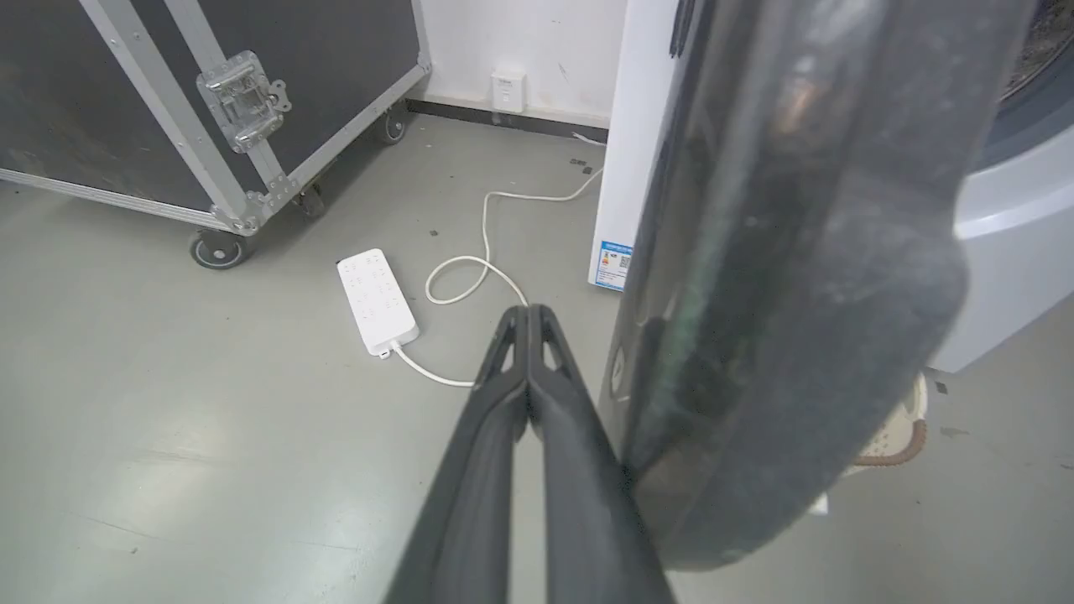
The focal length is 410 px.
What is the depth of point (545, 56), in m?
1.043
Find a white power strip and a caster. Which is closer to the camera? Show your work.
White power strip: pixel (386, 321), depth ≈ 72.9 cm
Caster: pixel (221, 250), depth ≈ 83.8 cm
Depths: 72.9 < 83.8
Closer: white power strip
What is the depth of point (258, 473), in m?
0.589
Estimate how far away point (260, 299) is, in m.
0.813
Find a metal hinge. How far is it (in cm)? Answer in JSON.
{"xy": [247, 101], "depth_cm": 65.8}
